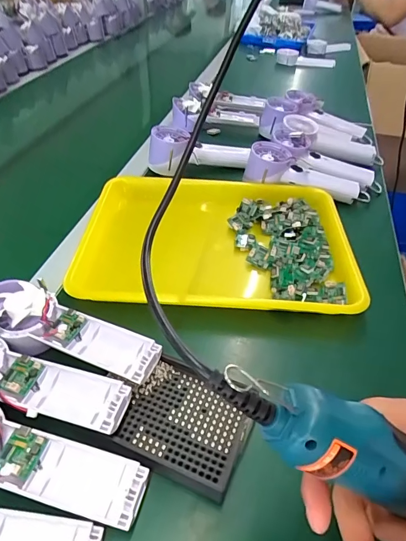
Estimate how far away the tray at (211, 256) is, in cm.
50.7
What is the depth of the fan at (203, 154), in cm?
63.1
